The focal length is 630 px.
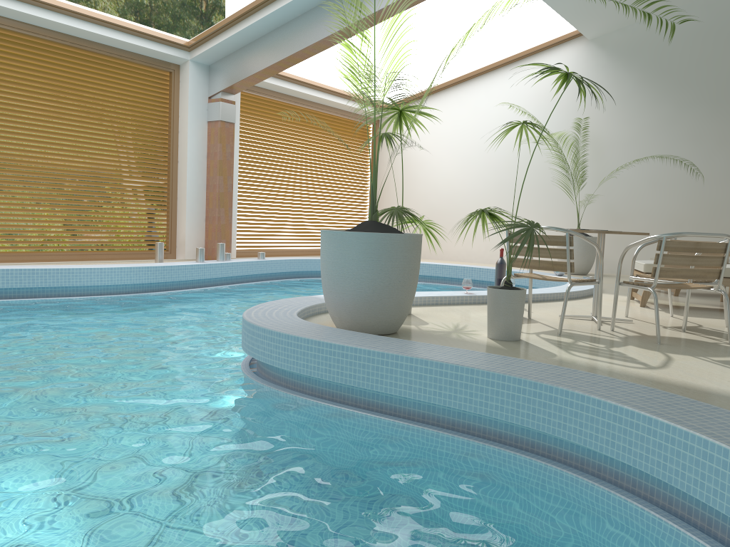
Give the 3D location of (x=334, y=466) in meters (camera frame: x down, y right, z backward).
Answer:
(0.76, -0.12, -2.48)

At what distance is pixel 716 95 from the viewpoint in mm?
10140

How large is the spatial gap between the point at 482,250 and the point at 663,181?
3.51 meters

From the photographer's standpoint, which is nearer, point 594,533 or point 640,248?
point 594,533

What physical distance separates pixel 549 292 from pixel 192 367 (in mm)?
3878

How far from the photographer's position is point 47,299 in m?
6.75

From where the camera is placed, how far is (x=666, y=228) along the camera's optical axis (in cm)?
1065

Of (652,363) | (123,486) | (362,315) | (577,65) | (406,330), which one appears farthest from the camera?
(577,65)

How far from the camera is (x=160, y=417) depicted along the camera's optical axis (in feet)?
9.81

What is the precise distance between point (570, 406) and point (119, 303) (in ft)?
17.7

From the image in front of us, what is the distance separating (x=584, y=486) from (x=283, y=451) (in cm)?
119

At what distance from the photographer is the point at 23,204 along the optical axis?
8.26 metres

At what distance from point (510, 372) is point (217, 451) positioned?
1.28m

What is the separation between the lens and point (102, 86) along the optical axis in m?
9.03

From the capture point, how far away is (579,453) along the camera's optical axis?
101 inches

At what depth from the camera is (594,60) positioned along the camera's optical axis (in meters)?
11.2

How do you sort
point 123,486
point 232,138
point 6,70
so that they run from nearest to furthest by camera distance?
1. point 123,486
2. point 6,70
3. point 232,138

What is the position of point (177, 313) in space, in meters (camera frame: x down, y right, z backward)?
(0.39, -1.83, -6.16)

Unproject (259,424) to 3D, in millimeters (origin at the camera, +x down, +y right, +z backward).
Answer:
(704, -489, -2940)

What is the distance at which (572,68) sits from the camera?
11480 mm

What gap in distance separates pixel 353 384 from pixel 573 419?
1130mm

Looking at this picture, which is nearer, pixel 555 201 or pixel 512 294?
pixel 512 294

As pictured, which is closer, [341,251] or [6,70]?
[341,251]
